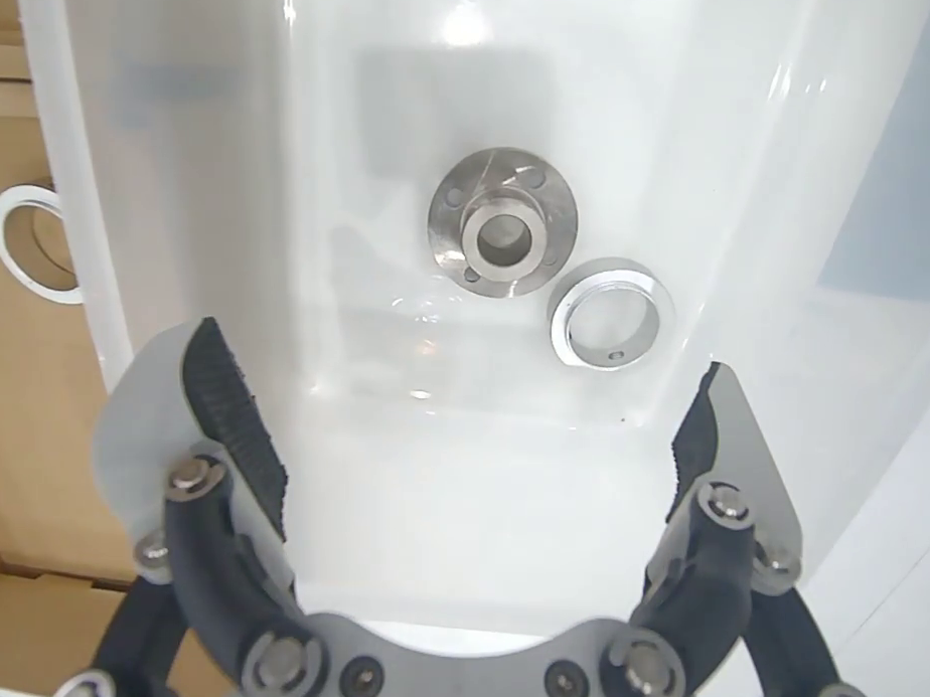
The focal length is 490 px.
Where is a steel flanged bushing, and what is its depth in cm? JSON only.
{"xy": [503, 215], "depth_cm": 16.5}
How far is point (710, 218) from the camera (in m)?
0.185
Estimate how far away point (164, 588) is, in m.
0.076
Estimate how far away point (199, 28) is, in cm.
12.1
